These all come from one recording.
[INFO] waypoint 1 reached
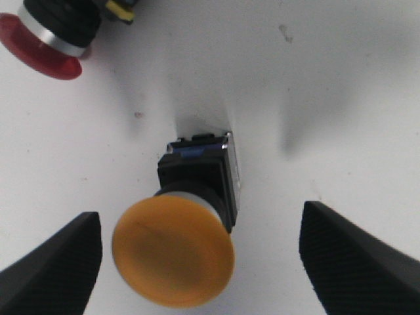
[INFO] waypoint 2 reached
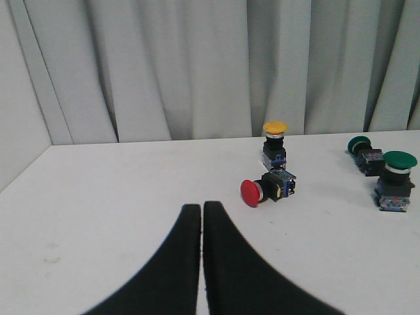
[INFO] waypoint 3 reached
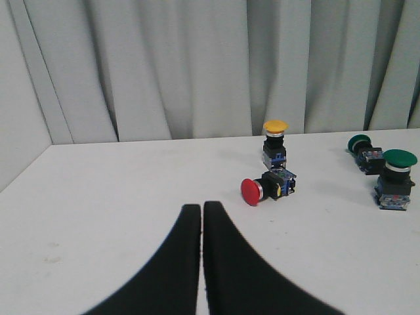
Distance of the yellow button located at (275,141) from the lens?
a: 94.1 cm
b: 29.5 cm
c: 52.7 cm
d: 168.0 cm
c
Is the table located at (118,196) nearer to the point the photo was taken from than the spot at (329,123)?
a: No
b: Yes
b
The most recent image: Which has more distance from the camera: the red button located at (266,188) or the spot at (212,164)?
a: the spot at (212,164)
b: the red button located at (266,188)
a
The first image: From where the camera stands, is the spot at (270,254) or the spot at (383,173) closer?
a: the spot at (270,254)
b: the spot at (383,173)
b
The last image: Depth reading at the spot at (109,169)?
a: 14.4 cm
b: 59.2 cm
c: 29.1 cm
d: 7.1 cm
b
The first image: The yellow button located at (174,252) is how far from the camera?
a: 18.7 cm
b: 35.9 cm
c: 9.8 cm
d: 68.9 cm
c
